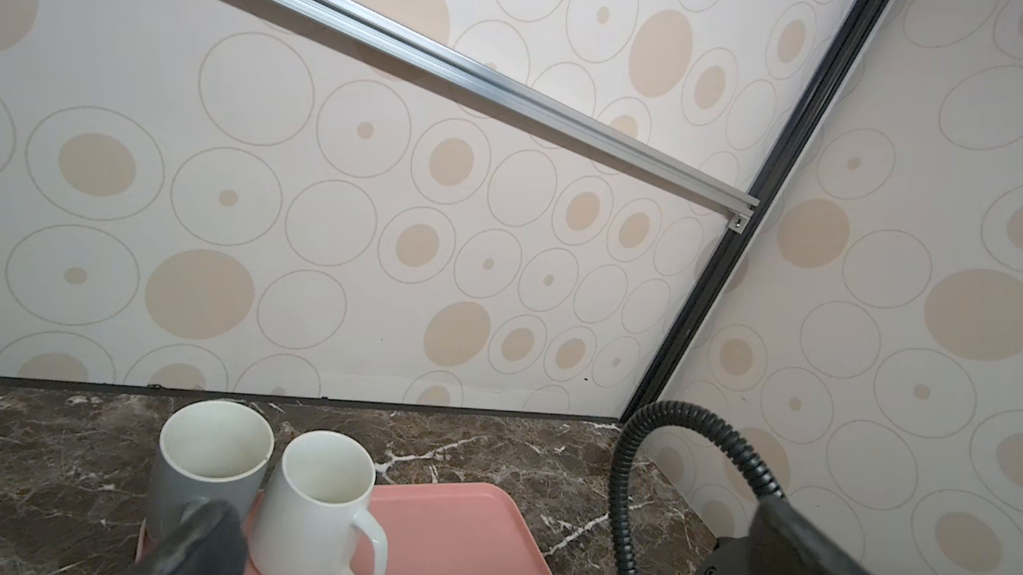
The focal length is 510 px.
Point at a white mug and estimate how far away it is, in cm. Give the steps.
Location: (314, 513)
Edge pixels: (263, 501), (377, 522)
Size in pixels = √((377 - 263)² + (522 - 501)²) = 116 px
True size ≈ 9.3 cm
Distance from the camera = focal length × true size / size in pixels = 510 × 9.3 / 116 = 40.9 cm
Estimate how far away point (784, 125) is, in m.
0.830
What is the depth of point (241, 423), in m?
0.427
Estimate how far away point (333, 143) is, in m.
0.555
